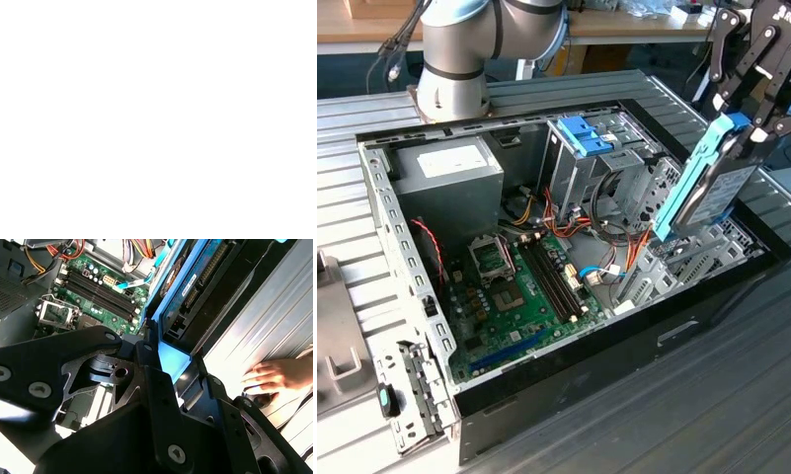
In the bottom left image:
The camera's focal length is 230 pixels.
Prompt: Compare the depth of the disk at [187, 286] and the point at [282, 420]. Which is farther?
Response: The point at [282, 420] is further away.

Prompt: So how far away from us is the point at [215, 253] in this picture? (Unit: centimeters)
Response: Estimated at 12.6 centimeters.

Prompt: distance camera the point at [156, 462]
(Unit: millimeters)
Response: 60 millimeters.

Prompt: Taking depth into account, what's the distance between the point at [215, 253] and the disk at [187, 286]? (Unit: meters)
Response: Around 0.024 meters, point to point.

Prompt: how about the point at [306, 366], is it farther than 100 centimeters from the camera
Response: No

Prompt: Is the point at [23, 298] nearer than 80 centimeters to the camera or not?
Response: Yes

